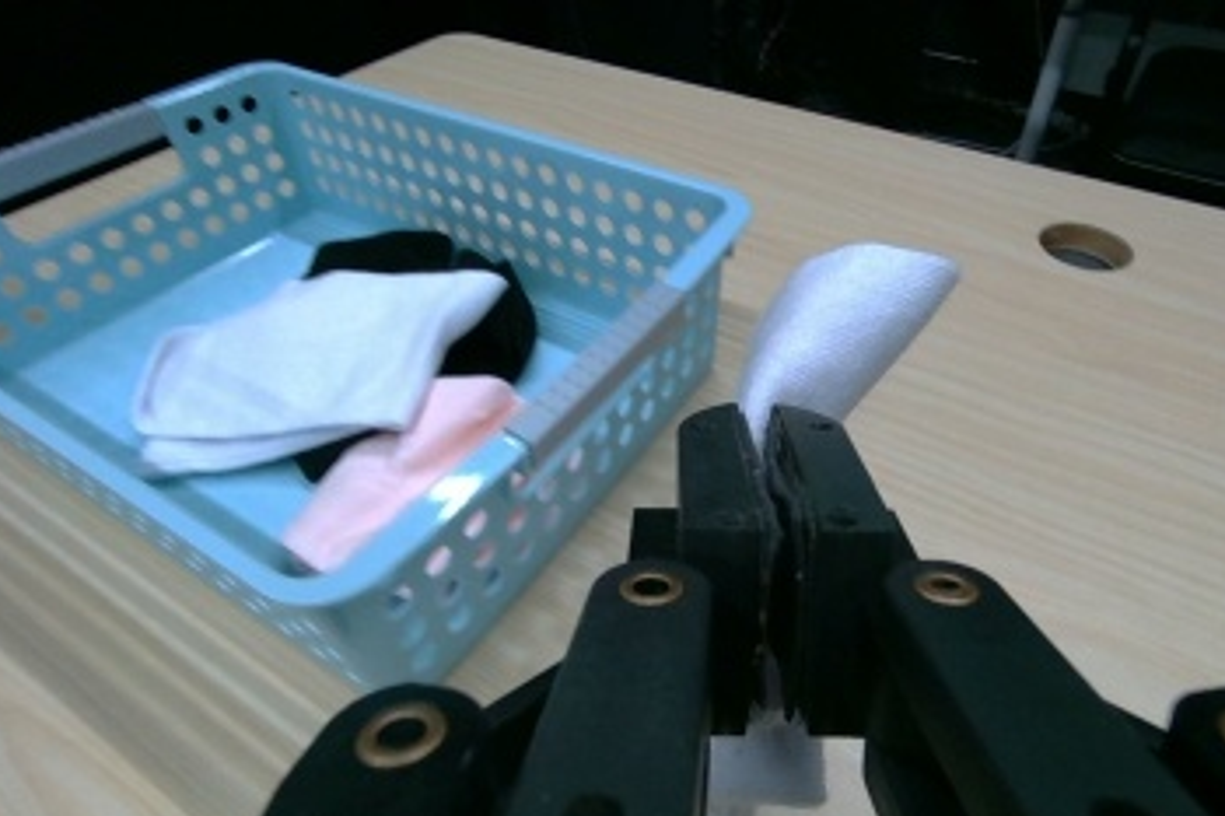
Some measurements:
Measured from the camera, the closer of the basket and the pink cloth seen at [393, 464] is the pink cloth.
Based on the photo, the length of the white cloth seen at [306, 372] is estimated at 0.139 m.
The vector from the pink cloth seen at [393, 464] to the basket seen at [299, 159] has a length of 0.236 m.
